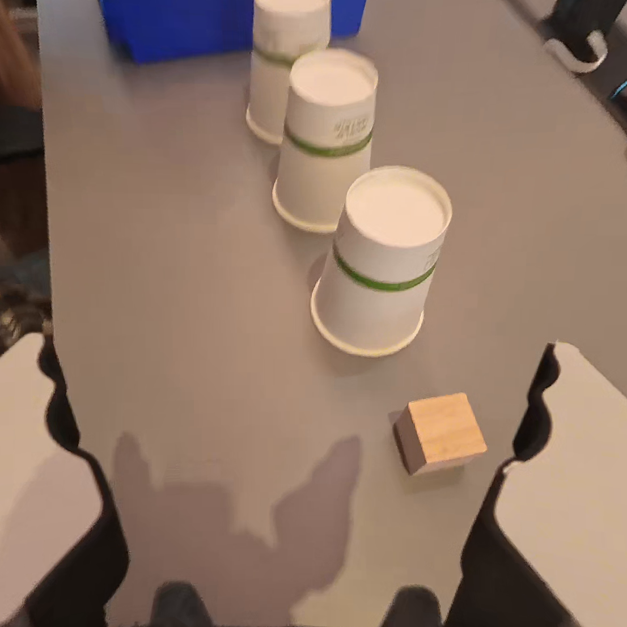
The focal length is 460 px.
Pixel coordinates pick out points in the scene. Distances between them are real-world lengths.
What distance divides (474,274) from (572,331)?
0.291 feet

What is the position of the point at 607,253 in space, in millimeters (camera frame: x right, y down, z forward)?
(259, -50, 421)

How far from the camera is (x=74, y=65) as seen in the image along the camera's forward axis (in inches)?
20.35

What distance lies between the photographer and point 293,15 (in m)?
0.385

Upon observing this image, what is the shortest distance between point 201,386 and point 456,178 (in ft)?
1.033

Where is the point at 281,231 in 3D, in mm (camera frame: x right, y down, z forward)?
(-30, -69, 410)

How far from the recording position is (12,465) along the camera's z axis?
0.074m

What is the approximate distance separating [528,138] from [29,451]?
21.29 inches

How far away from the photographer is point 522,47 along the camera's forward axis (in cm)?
59.1

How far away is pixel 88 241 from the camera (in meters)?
0.389

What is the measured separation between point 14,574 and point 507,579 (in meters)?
0.068

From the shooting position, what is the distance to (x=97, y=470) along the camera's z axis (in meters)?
0.074

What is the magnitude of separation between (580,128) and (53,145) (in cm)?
53.8

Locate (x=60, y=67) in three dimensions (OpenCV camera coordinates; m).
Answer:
(-0.277, -0.264, 0.513)

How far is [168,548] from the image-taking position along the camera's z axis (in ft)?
0.868

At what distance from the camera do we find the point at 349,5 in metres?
0.547

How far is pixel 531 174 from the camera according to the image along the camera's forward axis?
0.470 metres
